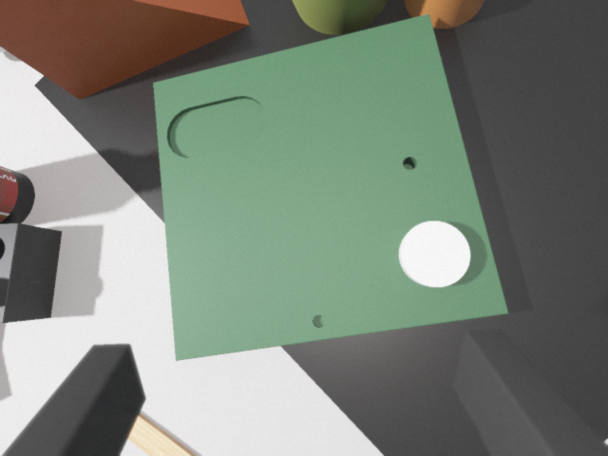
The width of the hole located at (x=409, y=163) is 0.9 cm.
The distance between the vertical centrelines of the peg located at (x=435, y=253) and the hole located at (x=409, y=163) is 6.3 cm.
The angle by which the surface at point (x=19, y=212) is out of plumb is 0°.
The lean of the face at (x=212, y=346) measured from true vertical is 90°.
